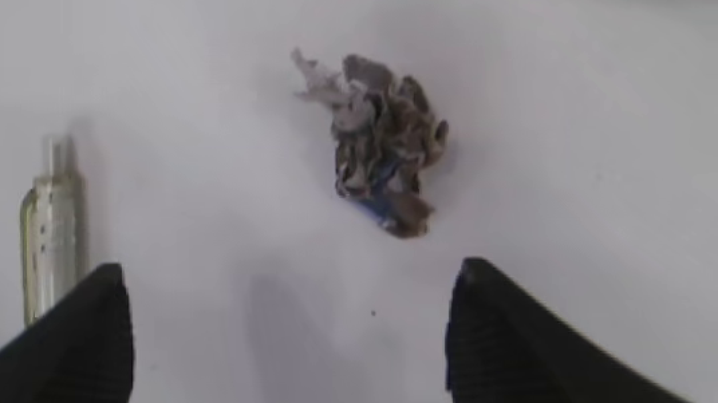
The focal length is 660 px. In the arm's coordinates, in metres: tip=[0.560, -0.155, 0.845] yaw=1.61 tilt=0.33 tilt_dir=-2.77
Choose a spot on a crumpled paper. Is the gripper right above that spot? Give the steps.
Crumpled paper: at (382, 139)
Where the gripper would land: (305, 210)
Error right in the image ≈ 0.020 m
Error up in the image ≈ 0.021 m
Image right, in the arm's axes = (cos(yaw), sin(yaw)) = (cos(1.61), sin(1.61)) = (-0.039, 0.999)
Image up, in the arm's axes = (-sin(yaw), cos(yaw)) = (-0.999, -0.039)
Move = error right · image right + error up · image up = 0.020 · (-0.039, 0.999) + 0.021 · (-0.999, -0.039) = (-0.022, 0.019) m
New position = tip + move = (0.560, -0.155) + (-0.022, 0.019) = (0.538, -0.136) m
Length of the move = √((-0.022)² + 0.019²) = 0.029 m
Lined up (within 0.02 m)? 0.029 ≥ 0.02, so no
